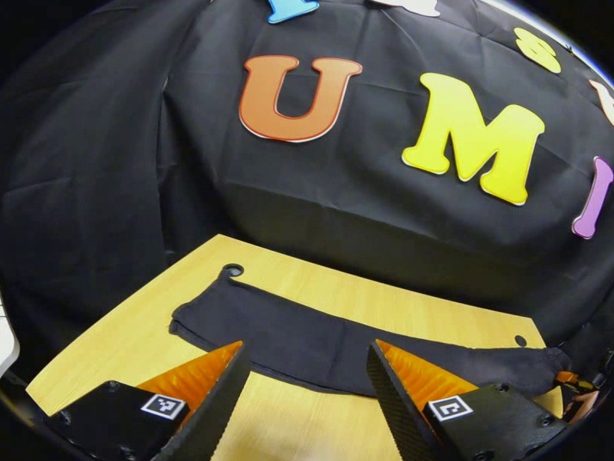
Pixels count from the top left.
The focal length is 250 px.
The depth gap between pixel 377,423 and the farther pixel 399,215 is 30.9 centimetres.
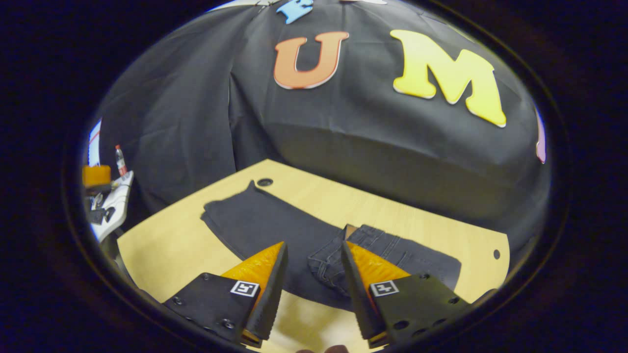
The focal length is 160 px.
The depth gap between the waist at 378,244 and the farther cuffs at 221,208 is 10.7 centimetres.
